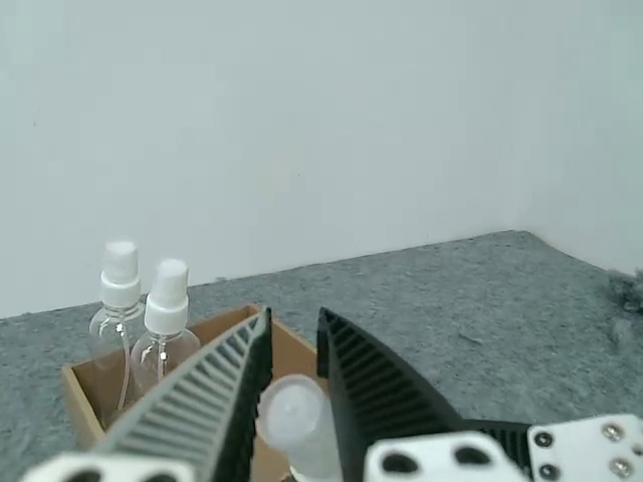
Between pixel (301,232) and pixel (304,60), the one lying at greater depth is pixel (301,232).
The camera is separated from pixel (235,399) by 93 millimetres.
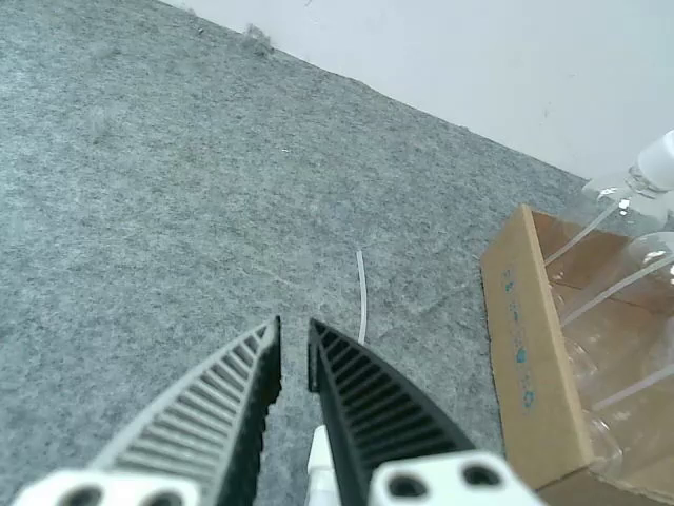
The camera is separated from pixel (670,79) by 401 millimetres.
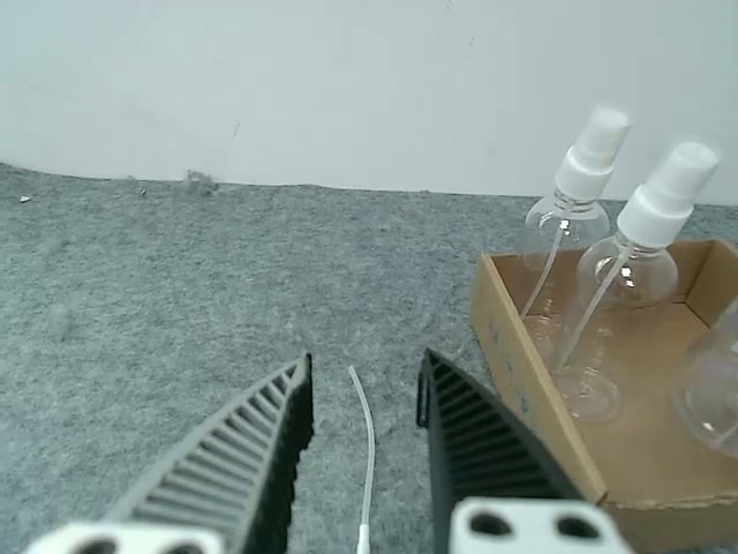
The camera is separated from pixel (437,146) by 476 millimetres.
